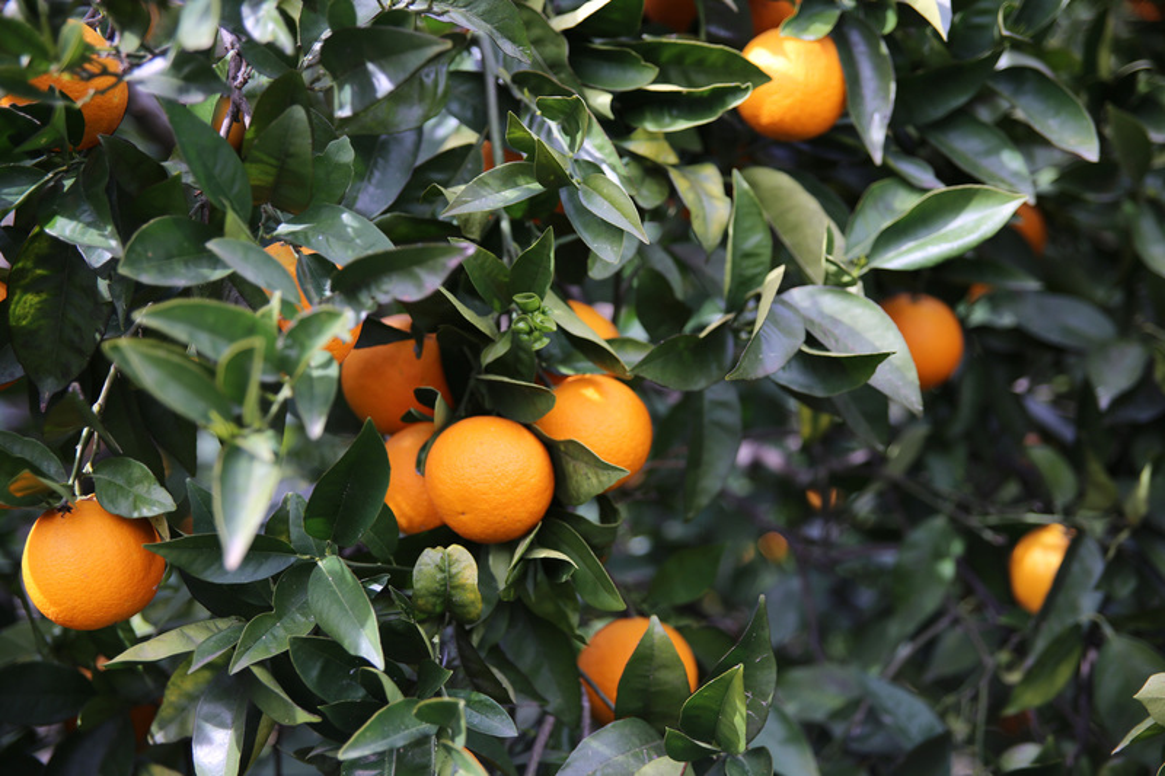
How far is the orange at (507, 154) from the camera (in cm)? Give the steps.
Opposite edges: (482, 156), (522, 156)
Actual size ~ 2.9 cm
Size in pixels = 522 - 482 = 40 px
Focal length ~ 3200 px
Depth = focal length * actual size / size in pixels = 3200 * 2.9 / 40 = 232.0 cm
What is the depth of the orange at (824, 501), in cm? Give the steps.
Opposite edges: (806, 498), (840, 498)
Actual size ~ 3.0 cm
Size in pixels = 840 - 806 = 34 px
Depth = focal length * actual size / size in pixels = 3200 * 3.0 / 34 = 282.4 cm
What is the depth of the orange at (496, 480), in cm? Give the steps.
Opposite edges: (423, 478), (554, 478)
Actual size ~ 8.7 cm
Size in pixels = 554 - 423 = 131 px
Depth = focal length * actual size / size in pixels = 3200 * 8.7 / 131 = 212.5 cm
